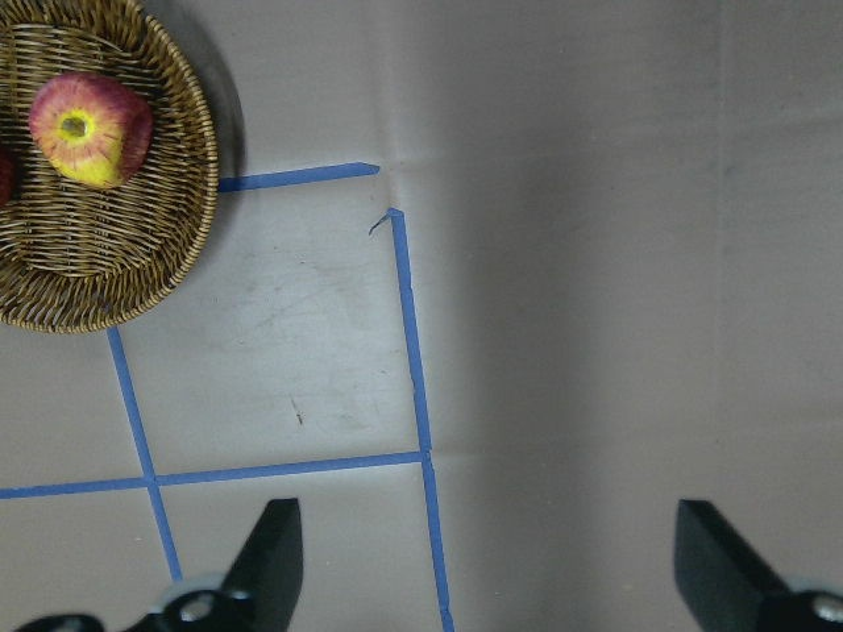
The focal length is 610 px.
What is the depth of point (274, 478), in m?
0.516
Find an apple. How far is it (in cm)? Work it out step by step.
Pixel: (88, 121)
Edge pixels: (70, 178), (109, 77)
Apparent size = sqrt((109 - 70)^2 + (178 - 77)^2) = 108 px
True size: about 7.0 cm
Depth = focal length * true size / apparent size = 610 * 7.0 / 108 = 39.5 cm
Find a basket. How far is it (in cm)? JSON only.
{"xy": [92, 257], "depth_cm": 46.4}
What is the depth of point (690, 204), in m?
0.451
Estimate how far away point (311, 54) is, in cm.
42.9
